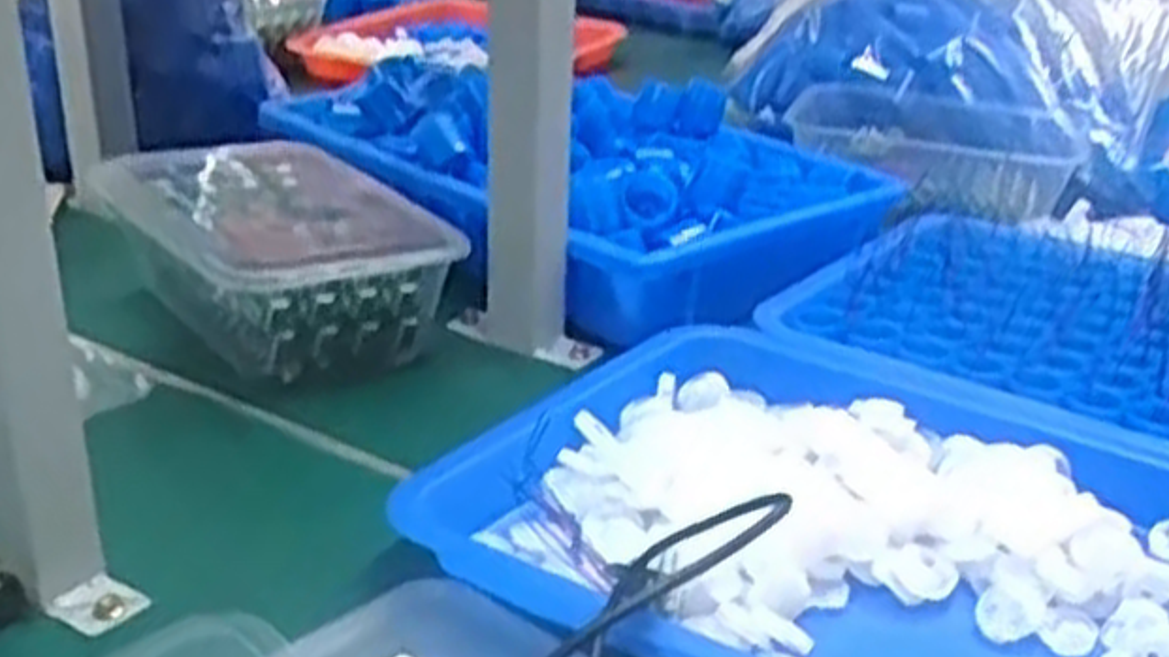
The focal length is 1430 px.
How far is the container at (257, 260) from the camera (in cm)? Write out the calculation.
Edges: (96, 166), (427, 339)
Real size ≈ 20.4 cm
Size in the image = sqrt((427 - 96)^2 + (339 - 166)^2) = 373 px
Distance from the camera = focal length * real size / size in the image = 1430 * 20.4 / 373 = 78.2 cm
